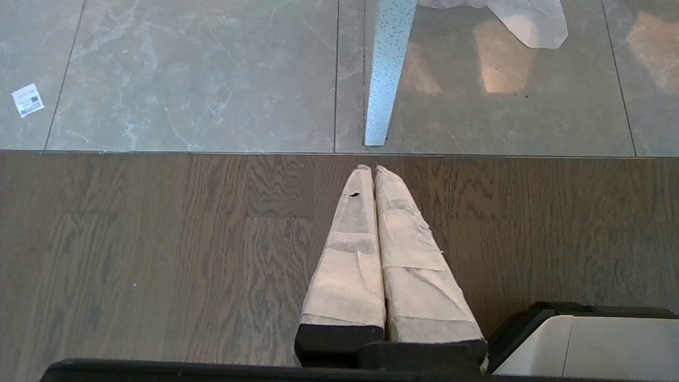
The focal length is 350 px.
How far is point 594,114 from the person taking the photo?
731 mm

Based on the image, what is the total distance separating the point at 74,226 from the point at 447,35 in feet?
2.961

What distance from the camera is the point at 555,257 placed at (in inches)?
26.01

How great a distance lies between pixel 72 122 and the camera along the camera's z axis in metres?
0.751

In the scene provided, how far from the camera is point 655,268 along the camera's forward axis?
25.62 inches

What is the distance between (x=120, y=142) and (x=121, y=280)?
0.953ft

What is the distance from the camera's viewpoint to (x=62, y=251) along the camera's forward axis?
68.5 cm

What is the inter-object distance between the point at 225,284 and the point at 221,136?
0.309 meters

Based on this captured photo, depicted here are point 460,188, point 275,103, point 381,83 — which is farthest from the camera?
point 275,103

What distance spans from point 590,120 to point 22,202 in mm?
1205

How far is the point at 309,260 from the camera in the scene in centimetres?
66.1

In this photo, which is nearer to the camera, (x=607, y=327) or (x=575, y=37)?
(x=607, y=327)

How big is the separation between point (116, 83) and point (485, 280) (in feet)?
2.930

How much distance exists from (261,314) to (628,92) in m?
0.899

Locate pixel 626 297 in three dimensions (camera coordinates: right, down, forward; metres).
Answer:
(0.539, 0.189, 0.640)

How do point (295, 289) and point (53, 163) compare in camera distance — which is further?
point (53, 163)

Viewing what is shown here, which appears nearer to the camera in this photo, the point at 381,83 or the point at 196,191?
the point at 381,83

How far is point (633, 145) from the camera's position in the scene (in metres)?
0.710

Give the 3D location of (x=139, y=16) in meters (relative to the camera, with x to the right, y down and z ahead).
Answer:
(-0.477, -0.435, 0.822)

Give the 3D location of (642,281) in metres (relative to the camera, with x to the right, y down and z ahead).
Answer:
(0.574, 0.159, 0.646)

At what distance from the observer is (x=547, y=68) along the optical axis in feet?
2.499

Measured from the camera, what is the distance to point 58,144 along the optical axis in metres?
0.738

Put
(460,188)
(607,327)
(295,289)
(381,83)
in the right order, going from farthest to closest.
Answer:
(460,188)
(295,289)
(381,83)
(607,327)
